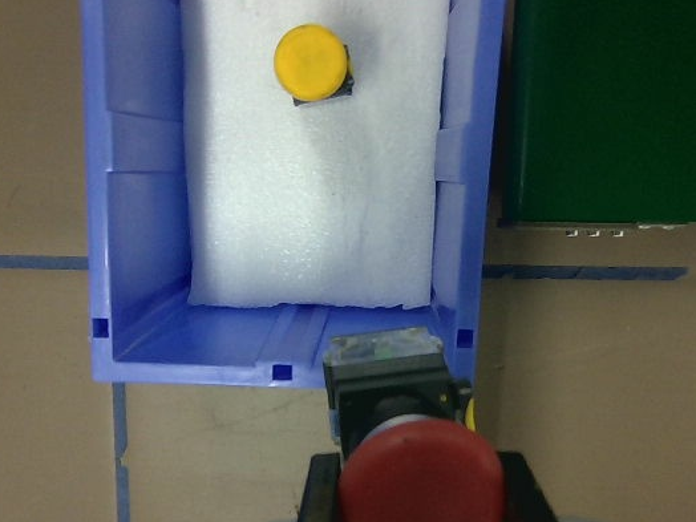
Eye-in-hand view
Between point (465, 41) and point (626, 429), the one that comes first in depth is point (465, 41).
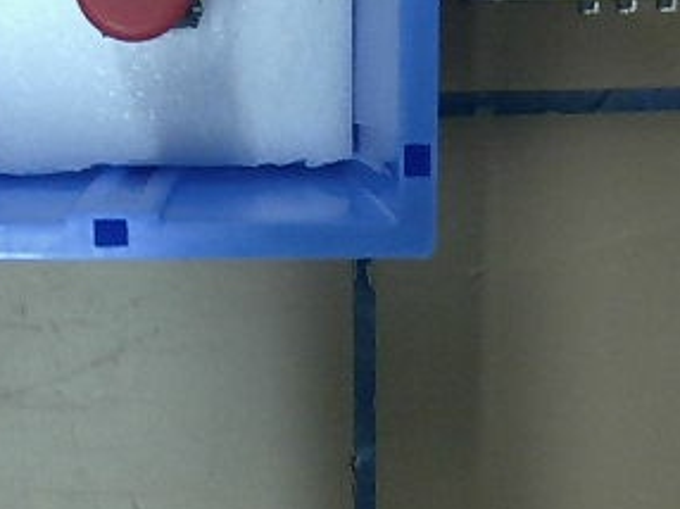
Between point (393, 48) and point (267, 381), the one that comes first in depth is point (393, 48).
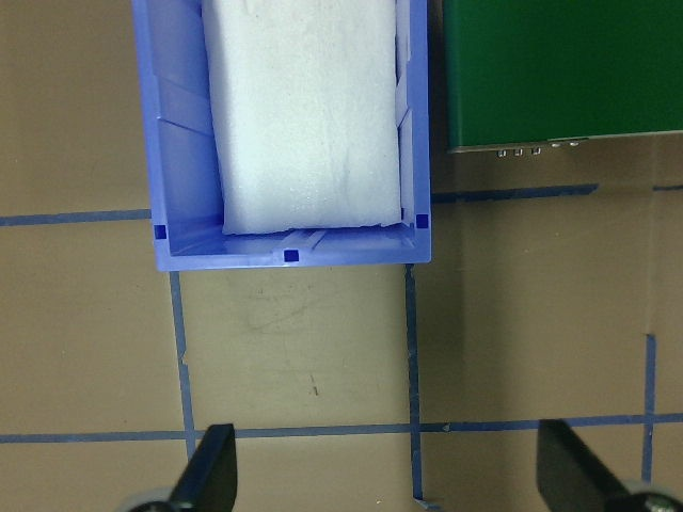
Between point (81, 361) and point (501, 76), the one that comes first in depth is point (501, 76).
